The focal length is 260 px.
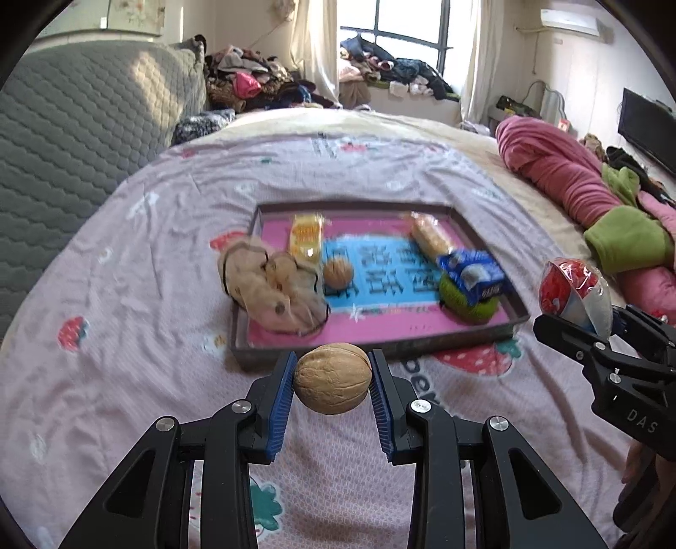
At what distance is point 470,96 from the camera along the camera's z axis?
1909 millimetres

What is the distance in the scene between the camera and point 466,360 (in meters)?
0.224

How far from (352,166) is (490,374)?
45.7 cm

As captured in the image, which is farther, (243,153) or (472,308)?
(243,153)

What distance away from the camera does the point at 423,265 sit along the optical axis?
313mm

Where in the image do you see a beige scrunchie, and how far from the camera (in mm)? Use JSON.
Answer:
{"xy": [270, 291], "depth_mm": 210}

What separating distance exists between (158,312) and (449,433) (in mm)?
283

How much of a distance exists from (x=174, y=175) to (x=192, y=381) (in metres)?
0.506

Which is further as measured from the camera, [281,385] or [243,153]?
[243,153]

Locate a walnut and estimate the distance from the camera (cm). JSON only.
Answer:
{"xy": [332, 379], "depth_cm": 9.5}

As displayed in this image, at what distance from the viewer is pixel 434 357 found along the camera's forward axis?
0.227 meters

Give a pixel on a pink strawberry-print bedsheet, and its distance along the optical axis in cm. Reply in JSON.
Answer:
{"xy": [140, 262], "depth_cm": 28.6}

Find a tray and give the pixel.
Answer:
[270,359]

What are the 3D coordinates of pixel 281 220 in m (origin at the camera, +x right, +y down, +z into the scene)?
(-0.075, -0.098, 0.356)

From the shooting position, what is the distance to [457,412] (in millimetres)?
185

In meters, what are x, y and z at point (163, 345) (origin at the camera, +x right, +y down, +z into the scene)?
(-0.165, 0.054, 0.210)

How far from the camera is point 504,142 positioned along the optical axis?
2.243 ft

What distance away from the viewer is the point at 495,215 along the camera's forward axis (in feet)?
1.371

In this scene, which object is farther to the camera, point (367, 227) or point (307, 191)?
point (307, 191)

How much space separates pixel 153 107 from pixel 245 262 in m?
1.003

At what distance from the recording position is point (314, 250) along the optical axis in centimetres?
28.1
